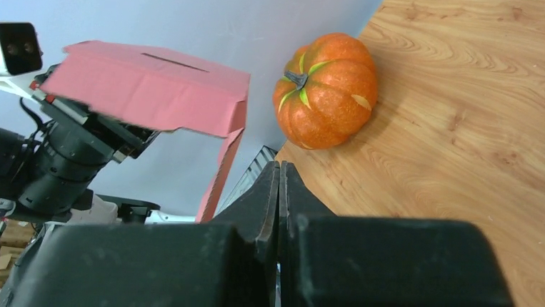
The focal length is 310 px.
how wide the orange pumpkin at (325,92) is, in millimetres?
I'd put it at 201 mm.

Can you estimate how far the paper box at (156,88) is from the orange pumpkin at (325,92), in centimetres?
Somewhere around 40.6 cm.

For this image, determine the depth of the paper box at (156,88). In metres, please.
0.130 m, roughly.

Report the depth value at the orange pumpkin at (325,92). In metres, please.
Somewhere near 0.511 m.

